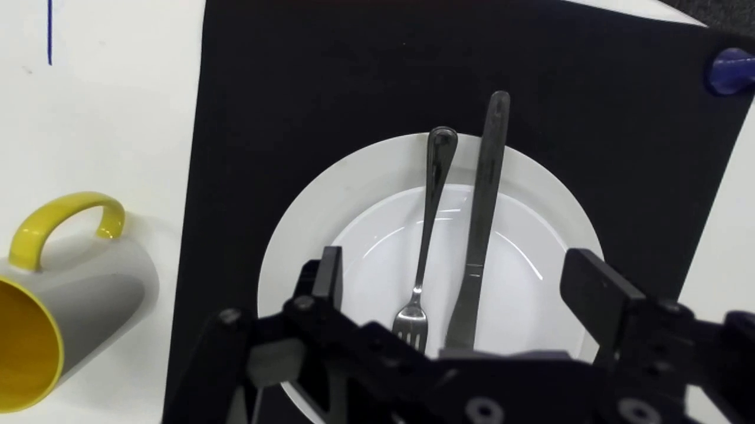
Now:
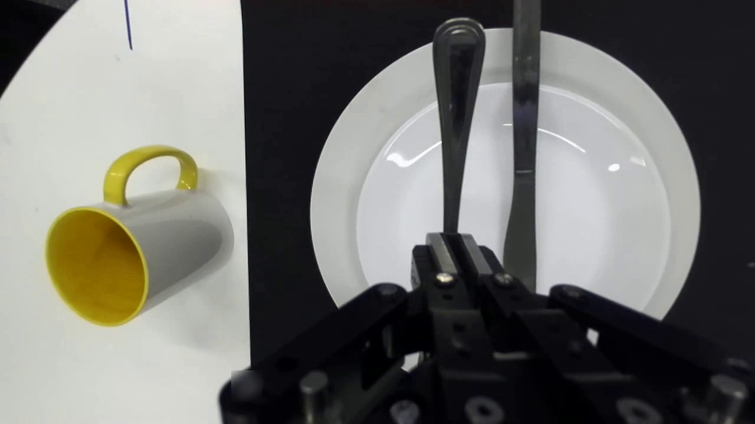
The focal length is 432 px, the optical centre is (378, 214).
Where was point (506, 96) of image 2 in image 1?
[467, 196]
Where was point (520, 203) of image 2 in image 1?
[467, 294]
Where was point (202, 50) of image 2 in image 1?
[148, 85]
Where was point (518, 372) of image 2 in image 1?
on the gripper
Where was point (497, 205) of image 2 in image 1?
[444, 291]
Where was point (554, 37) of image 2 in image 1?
[514, 152]
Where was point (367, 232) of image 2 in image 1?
hidden
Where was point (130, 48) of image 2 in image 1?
[48, 63]
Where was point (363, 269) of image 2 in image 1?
hidden
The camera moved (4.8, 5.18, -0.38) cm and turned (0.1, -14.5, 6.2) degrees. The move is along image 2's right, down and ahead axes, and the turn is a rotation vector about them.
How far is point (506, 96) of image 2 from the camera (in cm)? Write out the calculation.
In image 1: (467, 196)
Lens distortion: small
With the camera's turn undone = (467, 196) rotated by (-0.1, 14.5, -6.2) degrees = (587, 179)
Parallax in y = 179 − 96 = 83 px
Pixels from centre = 179 − 214 = -35 px
Depth = (focal length × move down − pixels from centre × move ahead) / parallax = (432 × 5.18 − (-35) × (-0.38)) / 83 = (2237.76 − 13.3) / 83 = 2224.46 / 83 = 26.8 cm
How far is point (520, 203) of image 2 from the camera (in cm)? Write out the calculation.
In image 1: (467, 294)
Lens distortion: small
With the camera's turn undone = (467, 294) rotated by (-0.1, 14.5, -6.2) degrees = (599, 285)
Parallax in y = 285 − 203 = 82 px
Pixels from centre = 285 − 214 = 71 px
Depth = (focal length × move down − pixels from centre × move ahead) / parallax = (432 × 5.18 − 71 × (-0.38)) / 82 = (2237.76 − (-26.98)) / 82 = 2264.74 / 82 = 27.6 cm
